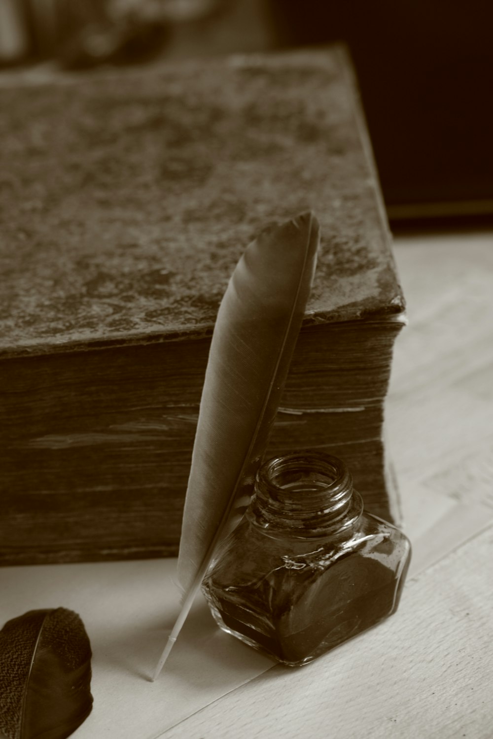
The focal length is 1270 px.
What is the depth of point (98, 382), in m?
0.396
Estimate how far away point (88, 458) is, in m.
0.412
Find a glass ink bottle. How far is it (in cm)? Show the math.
Pixel: (306, 563)
Edge pixels: (262, 650), (349, 473)
Size in pixels = sqrt((349 - 262)**2 + (650 - 473)**2) = 197 px
Real size ~ 5.7 cm
Depth = focal length * real size / size in pixels = 1270 * 5.7 / 197 = 36.7 cm
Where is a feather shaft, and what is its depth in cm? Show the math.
Pixel: (242, 389)
Edge pixels: (153, 678), (293, 219)
Size in pixels = sqrt((293 - 153)**2 + (678 - 219)**2) = 480 px
Real size ~ 13.5 cm
Depth = focal length * real size / size in pixels = 1270 * 13.5 / 480 = 35.7 cm
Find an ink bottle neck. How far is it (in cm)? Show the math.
Pixel: (306, 497)
Edge pixels: (254, 493), (362, 502)
Size in pixels = sqrt((362 - 254)**2 + (502 - 493)**2) = 108 px
Real size ~ 3.1 cm
Depth = focal length * real size / size in pixels = 1270 * 3.1 / 108 = 36.5 cm
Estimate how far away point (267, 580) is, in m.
0.360
